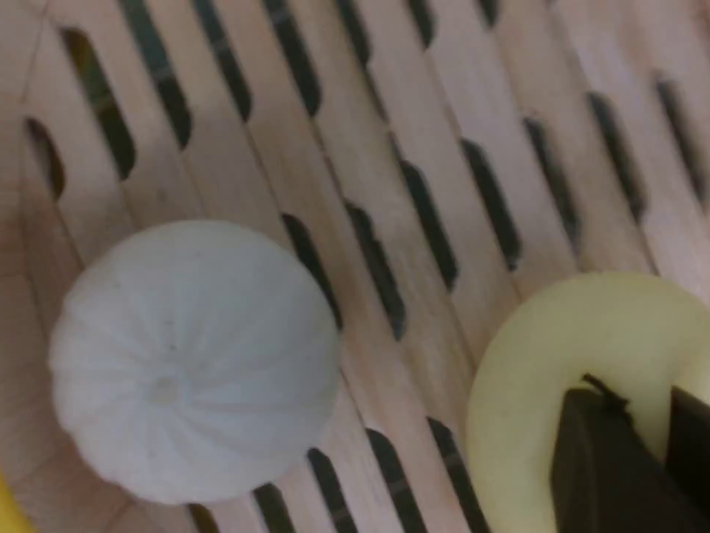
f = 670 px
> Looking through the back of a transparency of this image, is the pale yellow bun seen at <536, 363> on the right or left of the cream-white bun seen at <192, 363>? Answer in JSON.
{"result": "left"}
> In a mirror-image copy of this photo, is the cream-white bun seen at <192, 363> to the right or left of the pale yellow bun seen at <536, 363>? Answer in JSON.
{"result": "right"}
